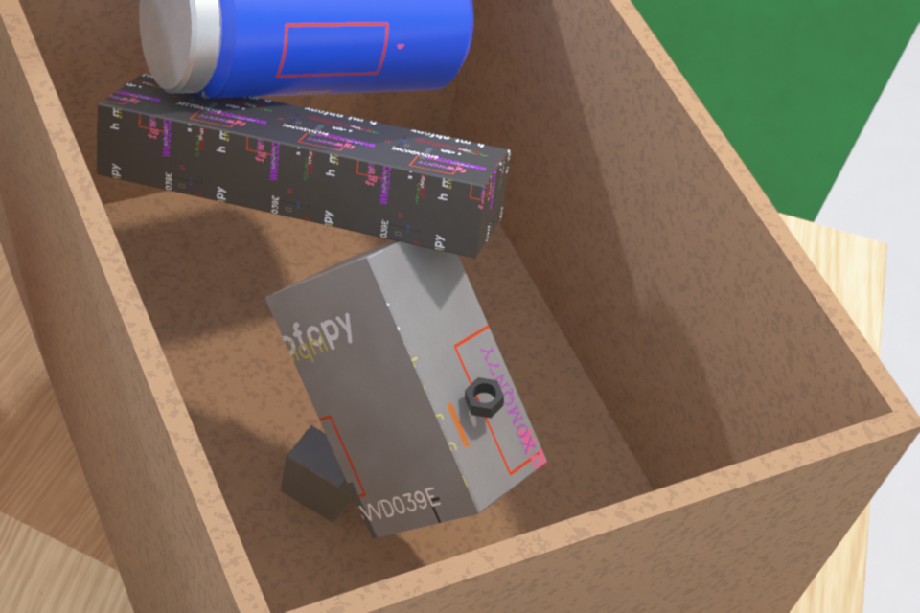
distance between point 635,320 and the block @ 315,476: 19.2 cm
the block @ 315,476 depth: 82.6 cm
measured distance the box @ 305,165 to the nut @ 486,388: 13.4 cm
